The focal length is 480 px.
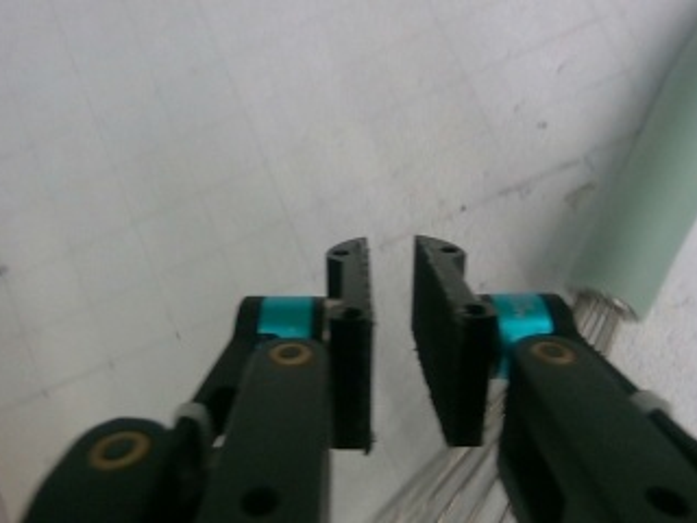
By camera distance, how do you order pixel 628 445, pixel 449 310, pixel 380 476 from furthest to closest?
pixel 380 476, pixel 449 310, pixel 628 445

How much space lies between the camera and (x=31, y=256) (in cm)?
15.3

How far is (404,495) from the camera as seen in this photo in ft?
0.455

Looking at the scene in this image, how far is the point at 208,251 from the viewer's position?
5.89 inches

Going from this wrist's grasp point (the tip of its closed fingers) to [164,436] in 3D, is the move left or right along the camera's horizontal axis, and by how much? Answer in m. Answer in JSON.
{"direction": "left", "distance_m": 0.030}

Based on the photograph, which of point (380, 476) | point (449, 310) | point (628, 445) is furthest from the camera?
point (380, 476)

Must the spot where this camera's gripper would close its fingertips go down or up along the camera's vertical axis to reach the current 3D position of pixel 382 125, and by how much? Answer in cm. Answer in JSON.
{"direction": "up", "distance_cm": 5.0}

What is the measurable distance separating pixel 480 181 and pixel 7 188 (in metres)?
0.156

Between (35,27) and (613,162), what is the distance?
198 mm

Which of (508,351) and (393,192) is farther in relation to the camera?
(393,192)

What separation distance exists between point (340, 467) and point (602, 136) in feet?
0.432

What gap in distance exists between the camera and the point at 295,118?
15.4cm

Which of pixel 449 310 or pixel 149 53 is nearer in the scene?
pixel 449 310

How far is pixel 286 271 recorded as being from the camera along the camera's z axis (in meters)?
0.149

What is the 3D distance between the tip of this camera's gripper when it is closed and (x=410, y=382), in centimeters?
4.5

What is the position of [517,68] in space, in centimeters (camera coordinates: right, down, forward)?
(5.5, -6.3, 15.4)

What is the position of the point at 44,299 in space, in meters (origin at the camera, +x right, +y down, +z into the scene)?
(-0.098, 0.012, 0.151)

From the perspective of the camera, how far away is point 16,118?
6.19 inches

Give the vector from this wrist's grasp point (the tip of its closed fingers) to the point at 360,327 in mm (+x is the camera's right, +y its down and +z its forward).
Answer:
(-5, 4, -39)

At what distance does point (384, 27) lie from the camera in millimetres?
156

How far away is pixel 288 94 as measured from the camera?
0.155 m

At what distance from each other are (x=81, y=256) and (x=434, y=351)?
12.1cm

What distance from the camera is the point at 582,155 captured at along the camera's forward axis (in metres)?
0.151

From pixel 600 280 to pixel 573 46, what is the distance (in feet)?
0.256

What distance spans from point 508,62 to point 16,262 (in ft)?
0.570

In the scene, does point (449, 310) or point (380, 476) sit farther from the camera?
point (380, 476)

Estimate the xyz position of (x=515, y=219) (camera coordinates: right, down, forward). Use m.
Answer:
(0.052, -0.013, 0.150)
